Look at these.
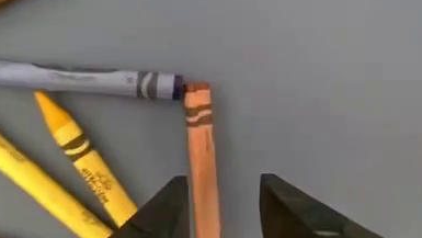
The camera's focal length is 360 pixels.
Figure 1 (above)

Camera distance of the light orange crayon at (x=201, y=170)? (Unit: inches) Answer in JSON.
{"value_in": 4.4}

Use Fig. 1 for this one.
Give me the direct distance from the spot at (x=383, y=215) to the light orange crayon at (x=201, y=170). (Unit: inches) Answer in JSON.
{"value_in": 2.6}

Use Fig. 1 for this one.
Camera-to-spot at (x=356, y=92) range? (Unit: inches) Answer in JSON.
{"value_in": 4.7}

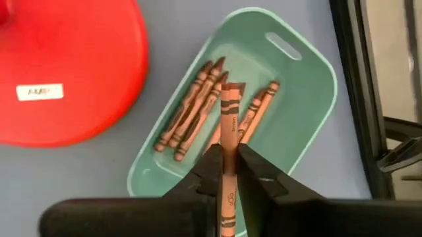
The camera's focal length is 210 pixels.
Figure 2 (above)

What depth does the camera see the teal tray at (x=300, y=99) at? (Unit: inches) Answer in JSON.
{"value_in": 7.2}

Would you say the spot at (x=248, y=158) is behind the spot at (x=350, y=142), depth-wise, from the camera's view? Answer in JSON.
{"value": false}

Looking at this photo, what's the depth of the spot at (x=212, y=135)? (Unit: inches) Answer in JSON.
{"value_in": 8.0}

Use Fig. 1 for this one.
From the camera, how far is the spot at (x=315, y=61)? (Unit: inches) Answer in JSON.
{"value_in": 4.6}

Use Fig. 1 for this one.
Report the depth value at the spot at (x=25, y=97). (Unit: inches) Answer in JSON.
{"value_in": 4.4}

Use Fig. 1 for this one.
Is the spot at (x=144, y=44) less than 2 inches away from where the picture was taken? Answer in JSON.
{"value": false}

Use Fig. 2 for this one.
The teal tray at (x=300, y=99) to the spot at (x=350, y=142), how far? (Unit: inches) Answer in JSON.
{"value_in": 4.6}

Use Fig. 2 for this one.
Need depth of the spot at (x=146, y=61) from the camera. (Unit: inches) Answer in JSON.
{"value_in": 6.2}

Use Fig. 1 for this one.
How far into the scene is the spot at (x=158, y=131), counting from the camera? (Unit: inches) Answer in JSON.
{"value_in": 4.5}

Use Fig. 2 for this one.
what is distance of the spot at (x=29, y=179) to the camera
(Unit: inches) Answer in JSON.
{"value_in": 6.9}

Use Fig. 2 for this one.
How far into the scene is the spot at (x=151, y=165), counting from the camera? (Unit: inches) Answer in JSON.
{"value_in": 7.3}

